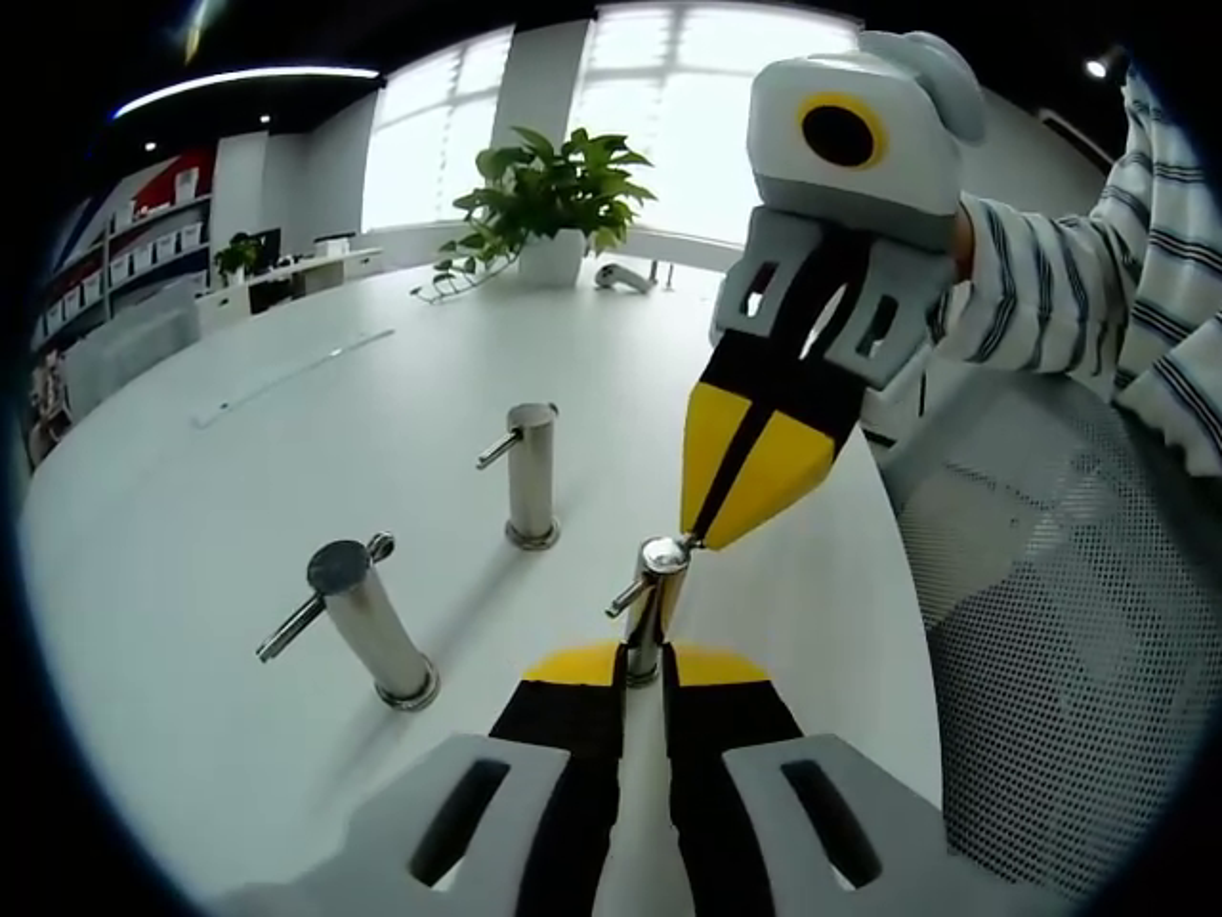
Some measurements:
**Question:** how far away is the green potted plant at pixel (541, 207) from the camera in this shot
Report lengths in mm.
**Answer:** approximately 618 mm

